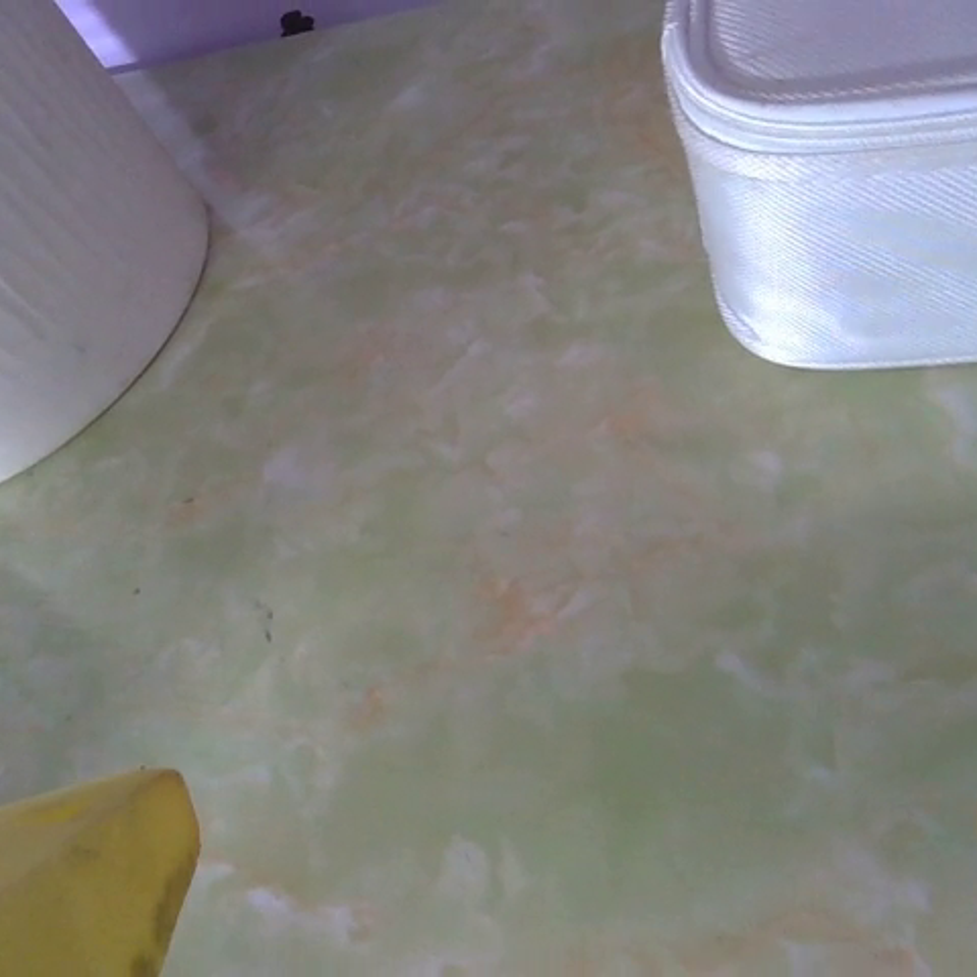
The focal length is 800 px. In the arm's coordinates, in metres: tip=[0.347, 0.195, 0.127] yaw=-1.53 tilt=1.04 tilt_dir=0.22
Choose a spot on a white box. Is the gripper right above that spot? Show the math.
White box: at (953, 182)
Where the gripper would land: (733, 900)
Gap right in the picture ~ 0.079 m
Gap up in the picture ~ 0.134 m
Picture right, in the arm's axes = (cos(yaw), sin(yaw)) = (cos(-1.53), sin(-1.53)) = (0.041, -0.999)
Picture up, in the arm's axes = (-sin(yaw), cos(yaw)) = (0.999, 0.041)
Move = gap right * picture right + gap up * picture up = 0.079 * (0.041, -0.999) + 0.134 * (0.999, 0.041) = (0.137, -0.073) m
Target = tip + move = (0.347, 0.195) + (0.137, -0.073) = (0.484, 0.122) m
Length of the move = sqrt(0.137**2 + (-0.073)**2) = 0.155 m
Lined up (within 0.02 m)? 0.155 >= 0.02, so no
